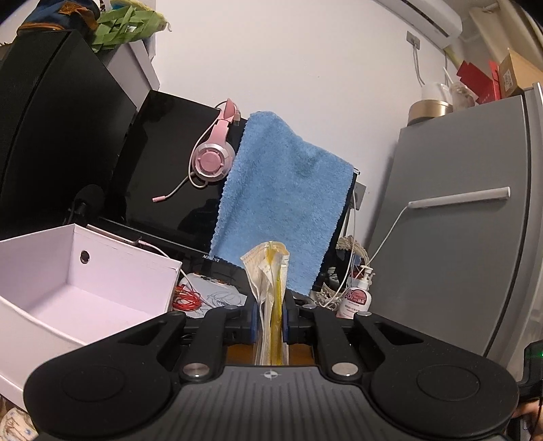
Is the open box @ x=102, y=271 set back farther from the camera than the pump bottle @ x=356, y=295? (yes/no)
No.

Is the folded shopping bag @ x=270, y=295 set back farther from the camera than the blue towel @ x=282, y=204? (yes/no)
No.

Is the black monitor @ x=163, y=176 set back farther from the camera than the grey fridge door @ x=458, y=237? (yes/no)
Yes.

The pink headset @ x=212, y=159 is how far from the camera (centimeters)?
50.7 cm.

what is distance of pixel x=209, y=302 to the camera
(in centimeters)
47.5 cm.

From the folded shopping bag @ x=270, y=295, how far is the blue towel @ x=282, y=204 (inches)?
19.6 in.

